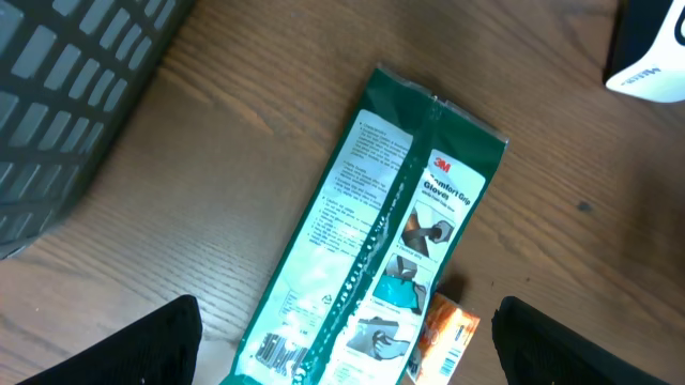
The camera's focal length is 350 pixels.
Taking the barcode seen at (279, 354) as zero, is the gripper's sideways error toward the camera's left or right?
right
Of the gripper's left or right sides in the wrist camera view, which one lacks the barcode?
right
